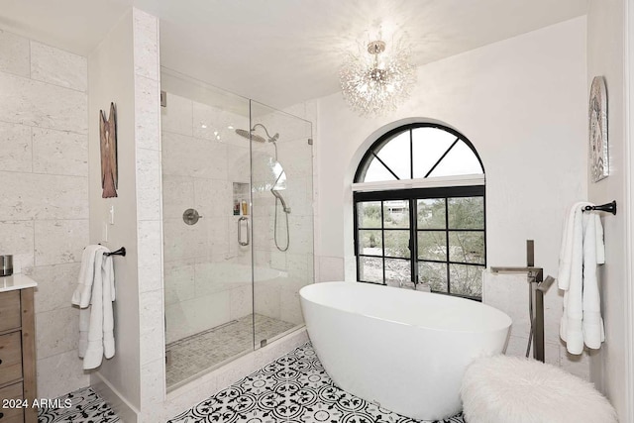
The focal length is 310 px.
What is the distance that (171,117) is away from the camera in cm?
226

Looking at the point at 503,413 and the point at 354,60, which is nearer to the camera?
the point at 503,413

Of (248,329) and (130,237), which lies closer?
(130,237)

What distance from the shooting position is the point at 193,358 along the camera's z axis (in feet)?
7.75

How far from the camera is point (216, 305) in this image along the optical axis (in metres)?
2.70

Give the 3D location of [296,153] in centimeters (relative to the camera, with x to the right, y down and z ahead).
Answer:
(-22, -64, 336)

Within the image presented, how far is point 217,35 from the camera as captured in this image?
2182mm

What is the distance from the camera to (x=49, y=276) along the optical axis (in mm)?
2277

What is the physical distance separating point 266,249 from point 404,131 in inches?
71.4

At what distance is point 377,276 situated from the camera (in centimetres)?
329

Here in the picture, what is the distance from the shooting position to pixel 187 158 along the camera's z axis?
2.43 meters

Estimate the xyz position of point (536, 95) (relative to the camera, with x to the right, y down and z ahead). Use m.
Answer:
(1.57, -0.83, 2.21)

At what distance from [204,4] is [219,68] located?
0.85m

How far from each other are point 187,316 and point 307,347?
50.0 inches

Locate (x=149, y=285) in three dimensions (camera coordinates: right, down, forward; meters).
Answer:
(-1.05, 0.46, 1.92)

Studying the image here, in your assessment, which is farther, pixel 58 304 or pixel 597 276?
pixel 58 304

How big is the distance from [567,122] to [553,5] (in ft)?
2.43

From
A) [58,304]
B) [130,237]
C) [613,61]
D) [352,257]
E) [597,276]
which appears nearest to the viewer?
[613,61]

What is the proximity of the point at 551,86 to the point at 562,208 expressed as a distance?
854mm

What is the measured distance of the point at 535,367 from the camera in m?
1.61

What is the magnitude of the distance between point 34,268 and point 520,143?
365 centimetres

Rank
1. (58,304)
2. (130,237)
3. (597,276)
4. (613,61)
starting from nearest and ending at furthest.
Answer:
1. (613,61)
2. (597,276)
3. (130,237)
4. (58,304)

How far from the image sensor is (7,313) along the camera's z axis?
5.63 ft
